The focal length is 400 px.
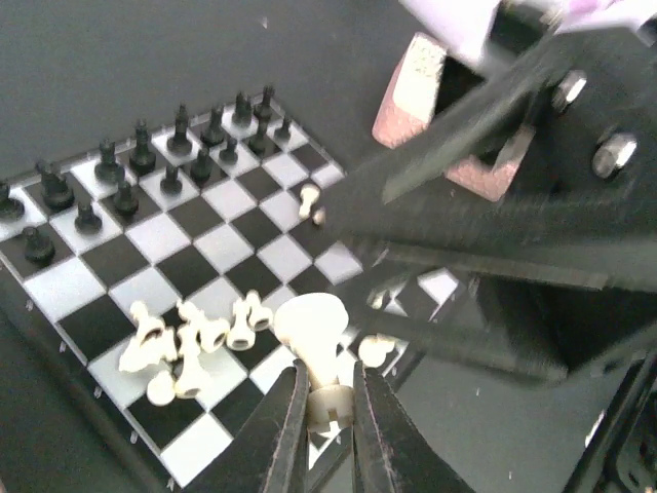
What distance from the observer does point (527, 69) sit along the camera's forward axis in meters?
0.099

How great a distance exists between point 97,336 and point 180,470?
3.50 inches

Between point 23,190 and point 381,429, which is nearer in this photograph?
point 381,429

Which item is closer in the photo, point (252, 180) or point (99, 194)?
point (99, 194)

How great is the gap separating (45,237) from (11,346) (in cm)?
6.5

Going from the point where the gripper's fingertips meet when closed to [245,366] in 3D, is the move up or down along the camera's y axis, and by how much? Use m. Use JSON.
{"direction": "down", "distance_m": 0.040}

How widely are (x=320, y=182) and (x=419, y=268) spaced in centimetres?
22.2

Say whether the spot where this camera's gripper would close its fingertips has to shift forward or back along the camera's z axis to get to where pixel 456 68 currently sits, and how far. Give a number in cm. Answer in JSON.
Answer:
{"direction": "forward", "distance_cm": 7.2}

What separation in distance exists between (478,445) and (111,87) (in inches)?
16.64

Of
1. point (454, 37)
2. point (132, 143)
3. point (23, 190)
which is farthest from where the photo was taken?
point (454, 37)

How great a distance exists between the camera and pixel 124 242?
0.265 meters

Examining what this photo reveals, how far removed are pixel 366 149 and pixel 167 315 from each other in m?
0.274

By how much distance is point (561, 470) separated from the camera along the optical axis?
0.309 metres

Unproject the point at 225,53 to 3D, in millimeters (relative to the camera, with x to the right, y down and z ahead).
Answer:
(-114, -212, 433)

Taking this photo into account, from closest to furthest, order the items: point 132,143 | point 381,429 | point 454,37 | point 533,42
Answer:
point 381,429 → point 533,42 → point 132,143 → point 454,37

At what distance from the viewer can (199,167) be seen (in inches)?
12.23

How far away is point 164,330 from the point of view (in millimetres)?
237

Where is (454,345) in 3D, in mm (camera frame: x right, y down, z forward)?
(41, 32, 133)

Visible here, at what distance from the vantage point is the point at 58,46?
0.355 metres

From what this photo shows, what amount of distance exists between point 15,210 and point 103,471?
16.5cm

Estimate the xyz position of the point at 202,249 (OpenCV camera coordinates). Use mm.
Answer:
(-90, 0, 283)

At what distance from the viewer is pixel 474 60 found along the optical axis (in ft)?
0.521

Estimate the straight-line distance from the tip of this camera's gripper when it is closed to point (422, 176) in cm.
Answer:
5.6

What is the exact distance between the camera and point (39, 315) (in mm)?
226

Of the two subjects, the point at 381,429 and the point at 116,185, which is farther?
the point at 116,185

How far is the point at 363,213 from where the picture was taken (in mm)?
91

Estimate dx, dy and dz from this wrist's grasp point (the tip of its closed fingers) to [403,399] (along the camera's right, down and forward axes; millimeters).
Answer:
(54, 77, 199)
